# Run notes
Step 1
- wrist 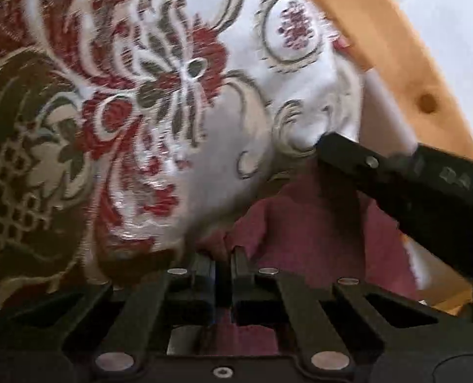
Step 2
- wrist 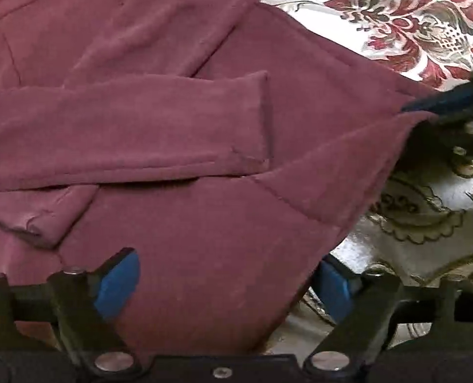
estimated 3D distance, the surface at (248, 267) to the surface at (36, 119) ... 192 mm
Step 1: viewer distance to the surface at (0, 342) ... 59 mm
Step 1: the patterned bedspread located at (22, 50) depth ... 89 mm
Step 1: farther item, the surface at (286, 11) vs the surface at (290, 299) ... the surface at (286, 11)
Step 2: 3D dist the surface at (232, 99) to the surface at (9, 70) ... 216 mm
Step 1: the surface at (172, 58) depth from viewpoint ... 153 mm
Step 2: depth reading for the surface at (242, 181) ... 212 mm
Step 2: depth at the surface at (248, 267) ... 179 mm
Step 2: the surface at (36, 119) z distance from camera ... 244 mm
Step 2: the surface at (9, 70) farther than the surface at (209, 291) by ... 104 mm
